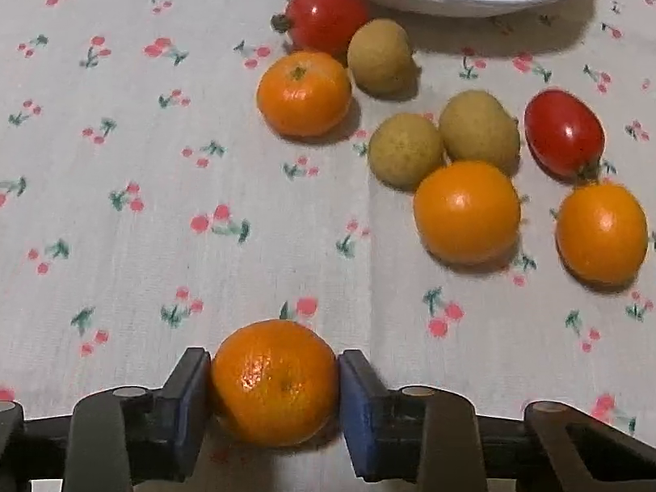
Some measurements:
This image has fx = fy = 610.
**Before the grasp: does the mandarin located at (304, 91) fit within a 80 millimeters grip aperture?
Options: Yes | No**
Yes

**what is distance between the small red tomato located at (564, 135) and the mandarin located at (304, 91)
Options: 23 millimeters | 47 millimeters | 98 millimeters | 11 millimeters**
98 millimeters

